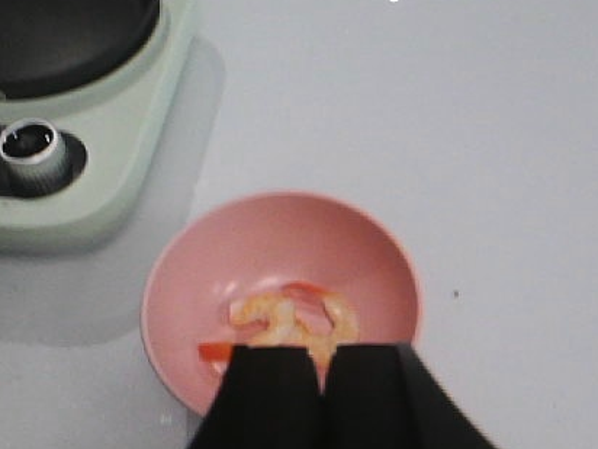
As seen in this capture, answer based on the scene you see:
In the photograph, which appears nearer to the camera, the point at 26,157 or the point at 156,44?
the point at 26,157

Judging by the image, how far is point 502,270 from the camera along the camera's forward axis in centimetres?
42.4

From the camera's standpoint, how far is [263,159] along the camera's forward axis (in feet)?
1.56

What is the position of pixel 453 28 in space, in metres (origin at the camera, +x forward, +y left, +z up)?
(0.550, -0.120, 0.152)

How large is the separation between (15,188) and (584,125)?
36.7 cm

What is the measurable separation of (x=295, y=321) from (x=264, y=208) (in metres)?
0.06

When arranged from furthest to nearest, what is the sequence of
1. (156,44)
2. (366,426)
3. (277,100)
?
(277,100) > (156,44) > (366,426)

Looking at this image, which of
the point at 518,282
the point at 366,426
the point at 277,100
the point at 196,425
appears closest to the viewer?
the point at 366,426

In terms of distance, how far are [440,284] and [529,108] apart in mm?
163

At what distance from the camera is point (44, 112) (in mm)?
420

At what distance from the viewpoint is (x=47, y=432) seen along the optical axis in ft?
1.22

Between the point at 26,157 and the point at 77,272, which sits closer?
the point at 26,157

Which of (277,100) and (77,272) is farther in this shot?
(277,100)

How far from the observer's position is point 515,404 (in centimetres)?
37.8

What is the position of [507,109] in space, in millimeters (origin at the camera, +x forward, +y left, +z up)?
(500, -147, 81)

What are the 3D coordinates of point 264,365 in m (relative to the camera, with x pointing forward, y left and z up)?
(0.106, 0.005, -0.021)

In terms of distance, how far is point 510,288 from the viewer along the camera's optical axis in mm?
418

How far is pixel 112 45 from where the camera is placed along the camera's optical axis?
0.44 m

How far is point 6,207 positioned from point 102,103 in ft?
0.28

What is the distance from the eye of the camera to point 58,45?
457 millimetres

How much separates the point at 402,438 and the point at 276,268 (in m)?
0.32

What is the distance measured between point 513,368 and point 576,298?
0.06 m

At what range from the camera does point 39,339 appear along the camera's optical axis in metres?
0.40
